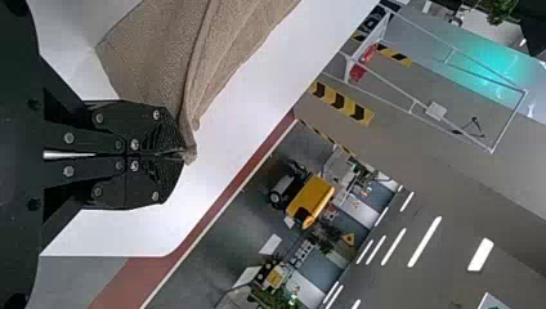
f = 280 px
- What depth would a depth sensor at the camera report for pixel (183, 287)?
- Around 11.5 ft
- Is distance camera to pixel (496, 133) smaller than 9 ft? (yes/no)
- Yes
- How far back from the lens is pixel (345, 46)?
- Around 8.0 ft
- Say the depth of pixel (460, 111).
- Around 7.0 ft
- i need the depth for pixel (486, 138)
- Around 6.3 ft
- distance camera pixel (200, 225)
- Around 9.4 ft
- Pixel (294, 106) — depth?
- Around 9.5 ft
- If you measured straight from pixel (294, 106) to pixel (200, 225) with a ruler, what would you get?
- Around 5.1 ft
